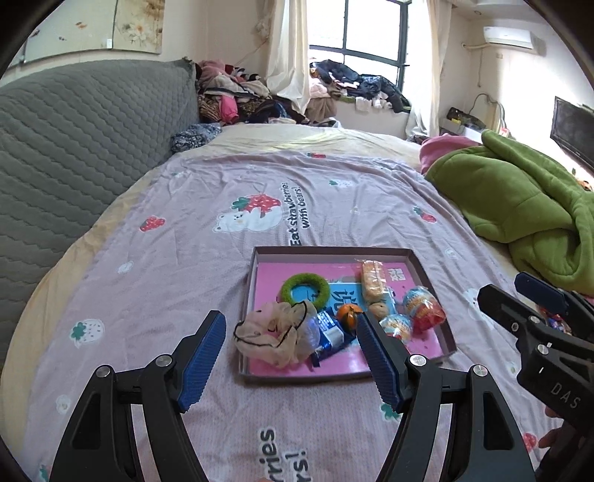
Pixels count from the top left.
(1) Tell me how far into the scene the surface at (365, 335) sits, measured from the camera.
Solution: The depth of the surface at (365, 335) is 10.3 cm.
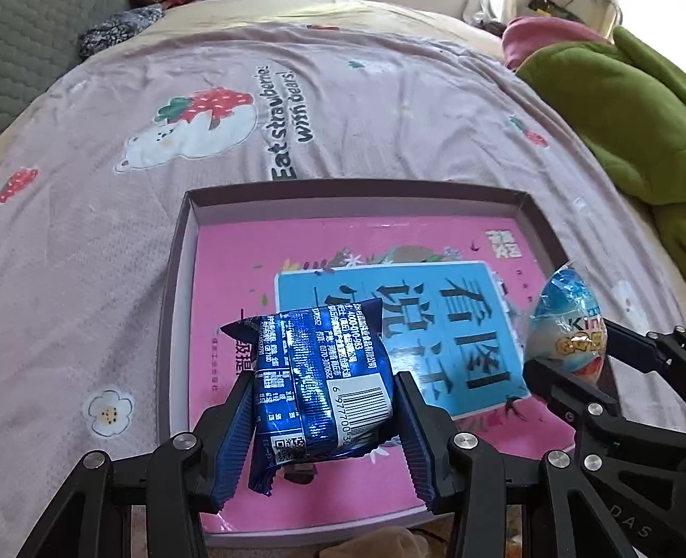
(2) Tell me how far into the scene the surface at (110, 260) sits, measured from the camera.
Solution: The depth of the surface at (110, 260) is 19.9 cm.
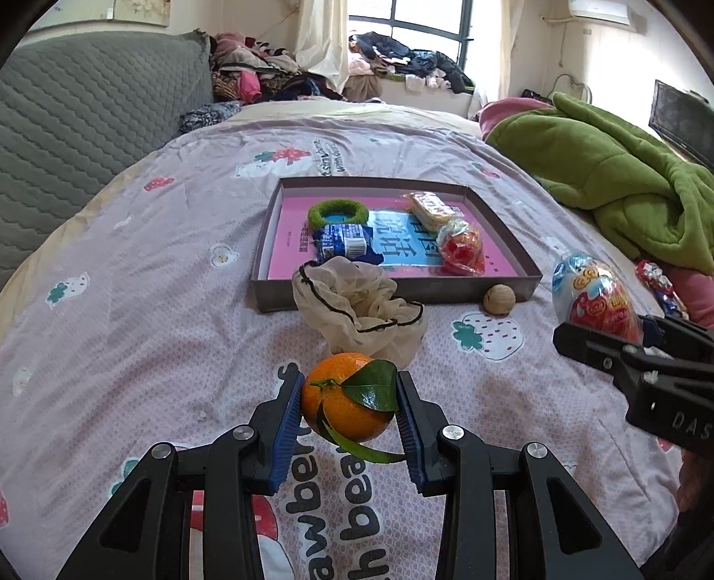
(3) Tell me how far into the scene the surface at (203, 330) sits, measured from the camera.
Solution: The depth of the surface at (203, 330) is 21.1 cm.
